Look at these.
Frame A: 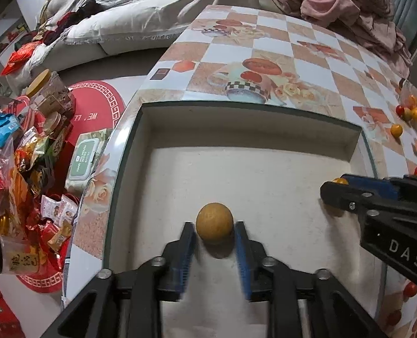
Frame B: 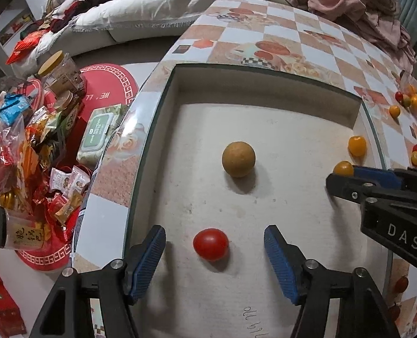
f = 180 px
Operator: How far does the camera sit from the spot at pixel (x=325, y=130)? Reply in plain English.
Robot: It's roughly 0.161 m from the lens.
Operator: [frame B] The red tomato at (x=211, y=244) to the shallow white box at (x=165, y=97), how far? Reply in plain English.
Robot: About 0.123 m apart.
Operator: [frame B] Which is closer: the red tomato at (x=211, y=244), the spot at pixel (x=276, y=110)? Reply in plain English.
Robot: The red tomato at (x=211, y=244) is nearer.
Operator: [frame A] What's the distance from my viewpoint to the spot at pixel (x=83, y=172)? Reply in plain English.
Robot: Somewhere near 0.308 m.
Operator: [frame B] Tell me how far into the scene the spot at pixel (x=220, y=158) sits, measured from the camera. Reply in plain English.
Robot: Around 0.152 m.
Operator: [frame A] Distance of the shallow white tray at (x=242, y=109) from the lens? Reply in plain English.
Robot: I'd estimate 0.141 m.
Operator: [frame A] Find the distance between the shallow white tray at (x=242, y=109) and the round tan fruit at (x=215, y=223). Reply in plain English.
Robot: 0.092 m or so.
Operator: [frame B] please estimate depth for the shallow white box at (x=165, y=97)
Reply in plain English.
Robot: It's 0.146 m away.
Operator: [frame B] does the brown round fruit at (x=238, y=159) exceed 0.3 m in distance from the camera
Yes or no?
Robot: no
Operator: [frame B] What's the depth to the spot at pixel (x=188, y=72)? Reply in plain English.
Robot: About 0.162 m from the camera.
